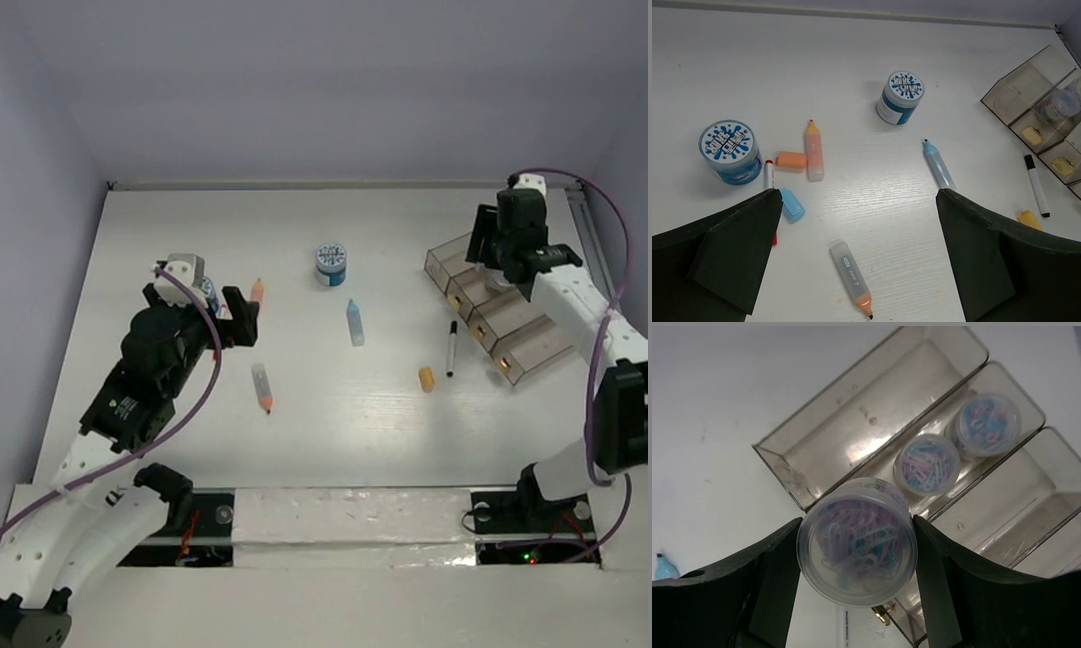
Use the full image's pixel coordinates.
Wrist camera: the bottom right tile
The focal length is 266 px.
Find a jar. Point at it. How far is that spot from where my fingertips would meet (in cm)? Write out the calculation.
Where the fingertips would meet: pixel (858, 523), depth: about 14.9 cm
Jar: pixel (856, 537), depth: about 12.7 cm
Forward = object depth - fingertip depth = 12.7 - 14.9 = -2.2 cm
Right of the fingertips: about 0.0 cm
Down from the fingertips: about 0.4 cm
Distance = sqrt(forward^2 + right^2 + down^2) = sqrt((-2.2)^2 + 0.0^2 + 0.4^2) = 2.2 cm
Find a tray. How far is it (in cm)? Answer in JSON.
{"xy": [873, 414], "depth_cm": 30.4}
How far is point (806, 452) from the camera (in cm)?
30.8
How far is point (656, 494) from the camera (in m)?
0.31
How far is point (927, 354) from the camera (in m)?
0.30
